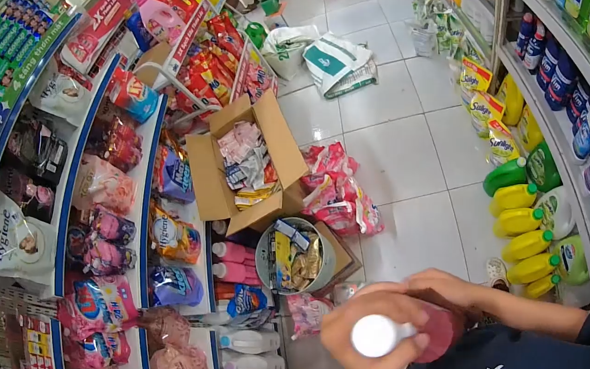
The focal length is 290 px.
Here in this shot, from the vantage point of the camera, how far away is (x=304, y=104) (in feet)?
6.21

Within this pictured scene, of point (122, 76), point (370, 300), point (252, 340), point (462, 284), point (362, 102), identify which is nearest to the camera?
point (370, 300)

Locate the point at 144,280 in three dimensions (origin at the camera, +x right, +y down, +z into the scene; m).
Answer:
(-0.520, 0.297, 0.822)

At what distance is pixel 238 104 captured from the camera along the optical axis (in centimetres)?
125.6

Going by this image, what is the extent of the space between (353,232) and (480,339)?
3.549ft

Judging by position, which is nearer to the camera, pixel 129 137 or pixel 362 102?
pixel 129 137

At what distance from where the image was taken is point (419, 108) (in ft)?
5.04

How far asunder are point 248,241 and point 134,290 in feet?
1.87

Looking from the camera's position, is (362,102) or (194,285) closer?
(194,285)

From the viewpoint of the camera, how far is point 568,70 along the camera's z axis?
0.57 meters

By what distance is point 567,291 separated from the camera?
71.3 cm

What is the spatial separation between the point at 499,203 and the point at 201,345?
1434 millimetres

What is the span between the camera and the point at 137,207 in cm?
92.4

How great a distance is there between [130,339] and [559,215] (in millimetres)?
1625

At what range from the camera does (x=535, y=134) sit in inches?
37.30

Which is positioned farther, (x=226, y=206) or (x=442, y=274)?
(x=226, y=206)

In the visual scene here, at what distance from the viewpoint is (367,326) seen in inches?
7.10

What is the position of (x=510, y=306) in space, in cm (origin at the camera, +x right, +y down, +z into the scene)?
(27.2, 15.7, 26.6)

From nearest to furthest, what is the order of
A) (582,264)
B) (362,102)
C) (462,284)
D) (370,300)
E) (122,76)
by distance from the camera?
1. (370,300)
2. (462,284)
3. (582,264)
4. (122,76)
5. (362,102)

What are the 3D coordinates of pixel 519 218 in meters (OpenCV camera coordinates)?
(0.874, 0.122, 0.870)

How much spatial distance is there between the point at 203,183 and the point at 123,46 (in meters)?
1.44

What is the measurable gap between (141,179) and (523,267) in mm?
1538

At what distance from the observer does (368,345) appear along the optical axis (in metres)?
0.18
